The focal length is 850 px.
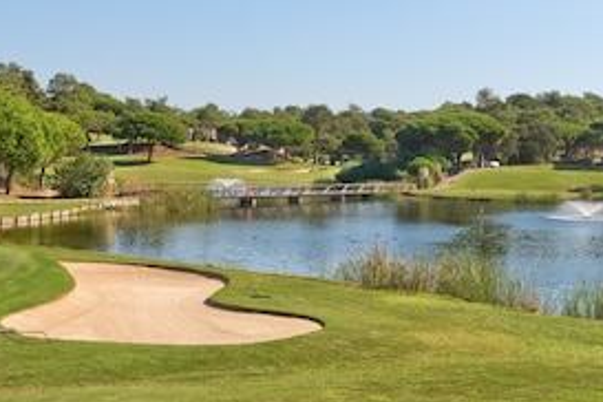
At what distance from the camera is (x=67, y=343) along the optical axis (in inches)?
517

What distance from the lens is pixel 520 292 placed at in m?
21.5

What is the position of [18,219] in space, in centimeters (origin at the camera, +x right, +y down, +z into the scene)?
(-1436, 84, 4771)

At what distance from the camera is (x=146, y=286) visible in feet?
62.8

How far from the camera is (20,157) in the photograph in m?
57.8

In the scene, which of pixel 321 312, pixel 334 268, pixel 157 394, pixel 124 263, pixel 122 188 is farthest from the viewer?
pixel 122 188

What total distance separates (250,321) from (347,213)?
155 ft

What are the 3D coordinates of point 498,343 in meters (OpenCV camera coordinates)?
(3.25, 2.36, 13.89)

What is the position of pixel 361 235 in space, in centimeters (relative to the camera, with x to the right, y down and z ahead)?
(330, 182, 4608)

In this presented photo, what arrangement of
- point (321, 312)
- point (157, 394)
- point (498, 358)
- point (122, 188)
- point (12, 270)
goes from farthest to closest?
point (122, 188), point (12, 270), point (321, 312), point (498, 358), point (157, 394)

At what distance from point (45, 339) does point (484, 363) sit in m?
6.46

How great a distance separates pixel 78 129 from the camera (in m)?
72.4

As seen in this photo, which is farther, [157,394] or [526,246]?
[526,246]

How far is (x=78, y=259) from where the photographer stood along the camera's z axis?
22.6 m

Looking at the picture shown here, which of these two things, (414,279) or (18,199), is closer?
(414,279)

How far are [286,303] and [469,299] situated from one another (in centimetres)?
594

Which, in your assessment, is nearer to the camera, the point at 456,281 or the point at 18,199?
the point at 456,281

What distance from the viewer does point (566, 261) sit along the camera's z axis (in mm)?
32212

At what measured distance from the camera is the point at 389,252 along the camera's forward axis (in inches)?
1402

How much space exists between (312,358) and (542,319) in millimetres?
6050

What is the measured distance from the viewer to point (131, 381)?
11.3m

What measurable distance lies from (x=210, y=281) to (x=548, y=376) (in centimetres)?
1062

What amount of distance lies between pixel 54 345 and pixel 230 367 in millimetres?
2728
